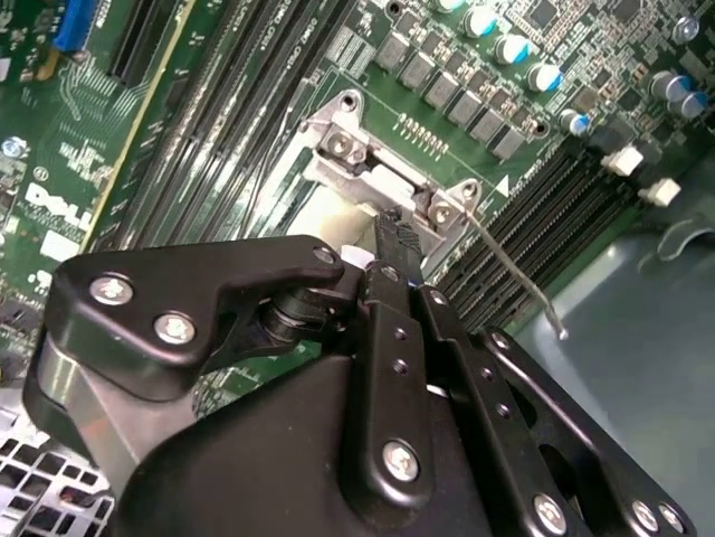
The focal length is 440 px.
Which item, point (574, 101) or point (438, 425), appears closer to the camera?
point (438, 425)

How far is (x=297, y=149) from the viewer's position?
0.160 m

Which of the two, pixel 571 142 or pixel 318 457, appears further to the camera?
pixel 571 142

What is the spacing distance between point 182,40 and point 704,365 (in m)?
0.178

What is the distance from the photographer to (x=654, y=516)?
0.271ft

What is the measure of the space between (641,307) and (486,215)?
65mm

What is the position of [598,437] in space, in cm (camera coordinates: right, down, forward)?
(5.5, 3.9, 9.9)

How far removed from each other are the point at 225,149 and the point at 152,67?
0.035 metres

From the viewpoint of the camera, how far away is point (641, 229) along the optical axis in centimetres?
17.3

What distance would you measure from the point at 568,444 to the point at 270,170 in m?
0.128

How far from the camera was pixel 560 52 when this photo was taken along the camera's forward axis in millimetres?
146

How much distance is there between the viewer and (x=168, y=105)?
0.462ft

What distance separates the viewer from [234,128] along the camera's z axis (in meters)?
0.156

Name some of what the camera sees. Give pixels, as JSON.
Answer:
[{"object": "thin wire locking lever", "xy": [515, 274]}]

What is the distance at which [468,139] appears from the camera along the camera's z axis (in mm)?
160

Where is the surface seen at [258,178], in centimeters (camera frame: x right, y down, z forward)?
(-3.6, -3.2, 16.5)

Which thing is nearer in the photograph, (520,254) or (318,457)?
(318,457)

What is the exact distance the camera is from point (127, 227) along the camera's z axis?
0.171m
